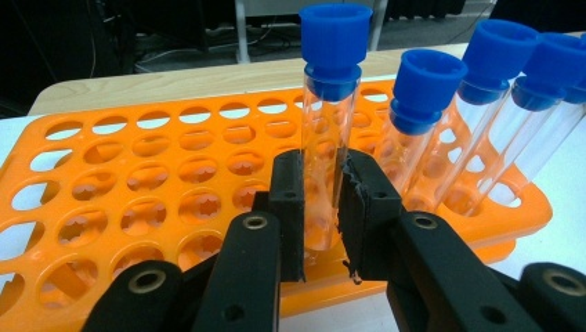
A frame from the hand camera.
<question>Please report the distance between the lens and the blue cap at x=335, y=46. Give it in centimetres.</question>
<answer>6.1 cm</answer>
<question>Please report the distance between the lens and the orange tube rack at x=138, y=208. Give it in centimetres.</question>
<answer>12.8 cm</answer>
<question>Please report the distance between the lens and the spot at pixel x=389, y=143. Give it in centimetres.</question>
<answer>9.1 cm</answer>
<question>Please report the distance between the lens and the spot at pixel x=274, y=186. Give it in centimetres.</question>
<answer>8.1 cm</answer>
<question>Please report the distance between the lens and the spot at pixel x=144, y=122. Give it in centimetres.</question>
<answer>17.6 cm</answer>
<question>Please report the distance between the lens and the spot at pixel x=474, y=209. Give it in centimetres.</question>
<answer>13.4 cm</answer>
